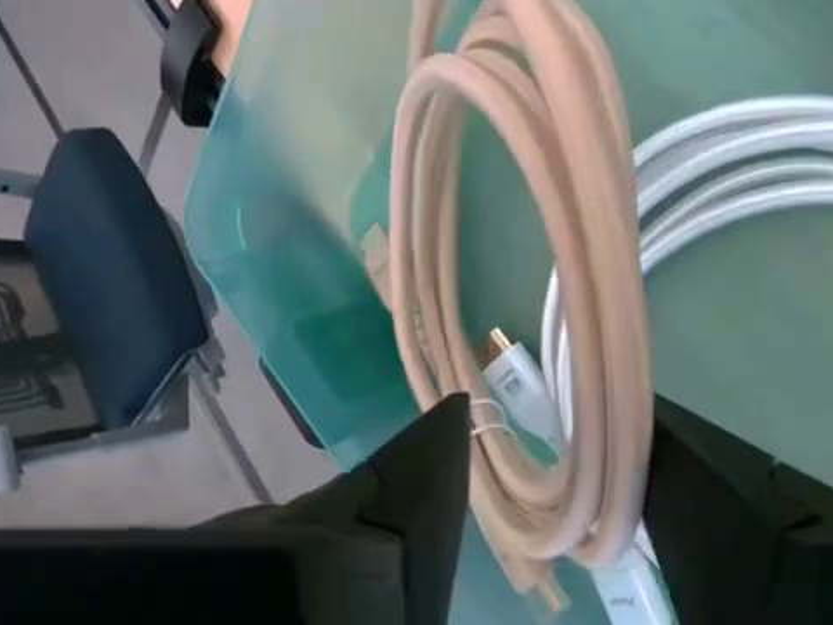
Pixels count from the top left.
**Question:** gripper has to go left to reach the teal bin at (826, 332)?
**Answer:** no

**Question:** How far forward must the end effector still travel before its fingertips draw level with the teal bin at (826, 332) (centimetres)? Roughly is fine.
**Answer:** 4 centimetres from the fingertips.

